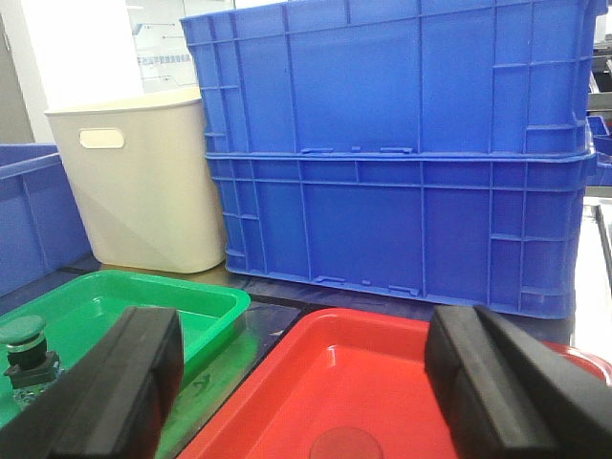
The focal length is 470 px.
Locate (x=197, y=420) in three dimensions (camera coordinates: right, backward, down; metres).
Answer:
(-0.089, -0.392, 0.169)

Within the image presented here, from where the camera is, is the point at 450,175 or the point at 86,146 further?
the point at 86,146

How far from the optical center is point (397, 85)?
18.22 inches

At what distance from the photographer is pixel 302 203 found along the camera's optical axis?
551 mm

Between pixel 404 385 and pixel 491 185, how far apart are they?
200 millimetres

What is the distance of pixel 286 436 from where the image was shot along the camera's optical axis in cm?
36.1

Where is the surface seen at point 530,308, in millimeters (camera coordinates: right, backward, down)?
(221, -470, 92)

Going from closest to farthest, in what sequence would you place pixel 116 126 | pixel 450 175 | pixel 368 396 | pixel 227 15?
pixel 368 396
pixel 450 175
pixel 227 15
pixel 116 126

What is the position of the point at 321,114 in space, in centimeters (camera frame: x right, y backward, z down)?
(1.7, -50.9, -10.9)

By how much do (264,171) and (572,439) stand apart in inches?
19.99

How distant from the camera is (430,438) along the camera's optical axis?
0.345 m

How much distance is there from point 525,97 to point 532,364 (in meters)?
0.388

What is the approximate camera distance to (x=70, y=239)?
29.09 inches

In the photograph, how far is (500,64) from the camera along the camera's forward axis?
415 millimetres

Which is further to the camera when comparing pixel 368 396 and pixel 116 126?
pixel 116 126

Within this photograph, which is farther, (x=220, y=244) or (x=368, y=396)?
(x=220, y=244)

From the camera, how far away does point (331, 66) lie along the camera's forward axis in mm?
486

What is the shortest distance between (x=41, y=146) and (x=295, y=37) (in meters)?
0.575

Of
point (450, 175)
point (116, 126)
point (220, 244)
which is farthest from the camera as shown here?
point (220, 244)

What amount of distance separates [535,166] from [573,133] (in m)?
0.040

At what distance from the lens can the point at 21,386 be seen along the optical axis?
41.0cm

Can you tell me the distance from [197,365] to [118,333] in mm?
368

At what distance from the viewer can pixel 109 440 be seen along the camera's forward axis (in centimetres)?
7.0
